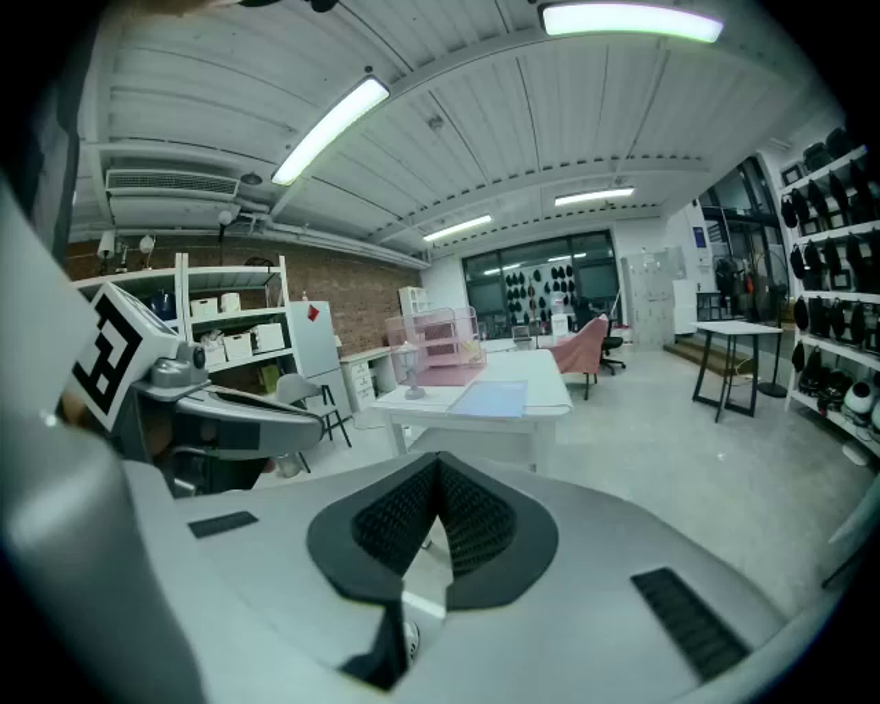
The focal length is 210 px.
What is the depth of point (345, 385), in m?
2.813
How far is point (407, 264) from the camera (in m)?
4.685
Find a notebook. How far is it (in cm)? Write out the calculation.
Pixel: (491, 398)
Endpoints: (459, 399), (525, 399)
Span in pixels = 525 − 459 = 66 px
Physical span ≈ 18.3 cm
Depth = focal length × physical span / span in pixels = 210 × 18.3 / 66 = 58.2 cm
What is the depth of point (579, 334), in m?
1.937
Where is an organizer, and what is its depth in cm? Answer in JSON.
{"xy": [440, 345], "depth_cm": 74.4}
